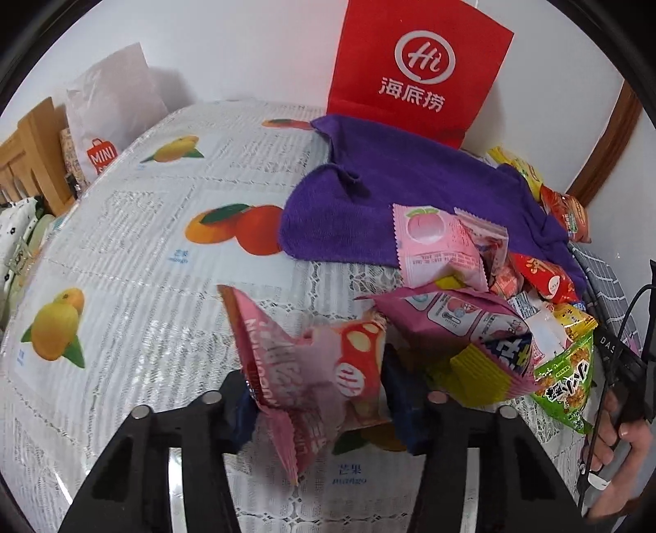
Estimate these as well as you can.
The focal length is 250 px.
**Question:** Estimate how far from the lens the surface at (x=254, y=120) is.
**Answer:** 30.6 cm

**Question:** Out of the surface at (x=277, y=138) and the surface at (x=271, y=224), which one is the farther away?
**Answer:** the surface at (x=277, y=138)

**Question:** Guess how far the surface at (x=190, y=187) is from the lens.
**Answer:** 19.8 cm

**Question:** So how far is the surface at (x=271, y=224) from the surface at (x=226, y=199)?
**Answer:** 5.2 cm

**Question:** I'm trying to tell which is farther from the camera, the surface at (x=435, y=398) or the surface at (x=144, y=213).
**Answer:** the surface at (x=144, y=213)

**Question:** If I'm looking through this camera, how far away is the surface at (x=226, y=199)?
**Answer:** 19.4 cm

**Question:** Report the point-to-point distance between the surface at (x=277, y=138) and the surface at (x=144, y=213).
**Answer:** 18.7 cm

